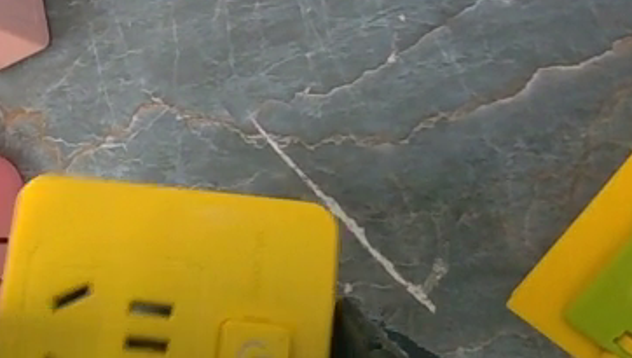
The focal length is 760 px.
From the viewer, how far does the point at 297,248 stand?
0.429 feet

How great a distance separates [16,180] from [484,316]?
137 millimetres

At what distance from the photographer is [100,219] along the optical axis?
127 millimetres

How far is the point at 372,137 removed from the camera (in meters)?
0.194

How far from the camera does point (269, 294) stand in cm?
12.7

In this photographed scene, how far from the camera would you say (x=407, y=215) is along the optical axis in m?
0.190

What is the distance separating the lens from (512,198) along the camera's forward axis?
18.4 centimetres

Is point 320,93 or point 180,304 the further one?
point 320,93

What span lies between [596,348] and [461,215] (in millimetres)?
49

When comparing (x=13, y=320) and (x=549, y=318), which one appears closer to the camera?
(x=13, y=320)

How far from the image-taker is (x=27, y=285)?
0.122 metres

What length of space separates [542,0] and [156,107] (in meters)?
0.100

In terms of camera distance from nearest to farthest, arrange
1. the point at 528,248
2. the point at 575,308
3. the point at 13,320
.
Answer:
the point at 13,320, the point at 575,308, the point at 528,248

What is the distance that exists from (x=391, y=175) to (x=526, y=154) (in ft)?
0.099

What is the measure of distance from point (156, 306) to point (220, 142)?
0.087 m

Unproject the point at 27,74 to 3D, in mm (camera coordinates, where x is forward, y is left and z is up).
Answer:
(225, 90, 33)

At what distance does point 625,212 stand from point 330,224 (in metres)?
0.054

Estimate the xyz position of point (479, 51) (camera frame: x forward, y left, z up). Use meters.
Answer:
(0.189, -0.037, 0.029)

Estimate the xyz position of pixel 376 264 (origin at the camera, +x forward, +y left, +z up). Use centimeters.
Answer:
(19.1, -1.4, -2.1)

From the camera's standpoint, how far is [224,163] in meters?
0.204

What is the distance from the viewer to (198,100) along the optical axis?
0.208m

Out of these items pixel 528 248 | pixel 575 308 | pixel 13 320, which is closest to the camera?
pixel 13 320
